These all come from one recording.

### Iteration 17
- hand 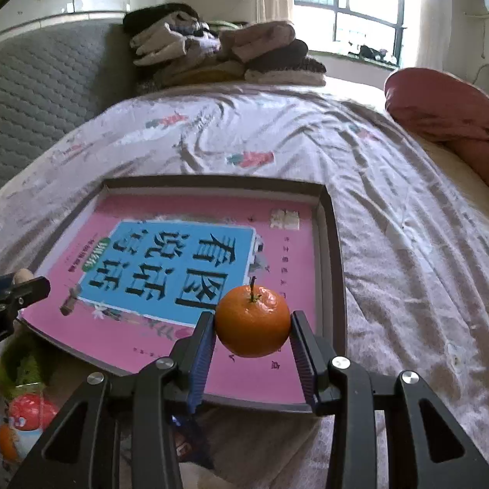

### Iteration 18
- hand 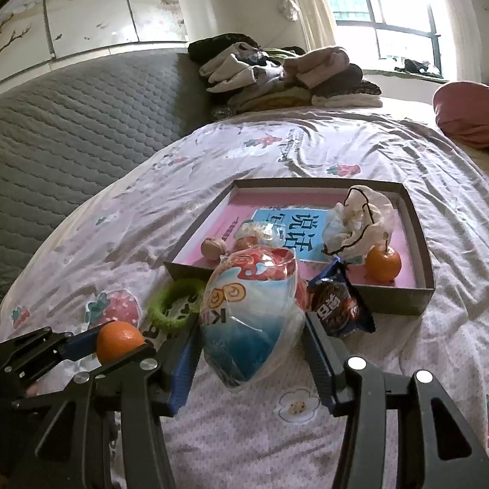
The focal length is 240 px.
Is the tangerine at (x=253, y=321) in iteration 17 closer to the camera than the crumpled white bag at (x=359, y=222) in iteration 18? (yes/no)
Yes

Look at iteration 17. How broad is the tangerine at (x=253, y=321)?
0.038 meters

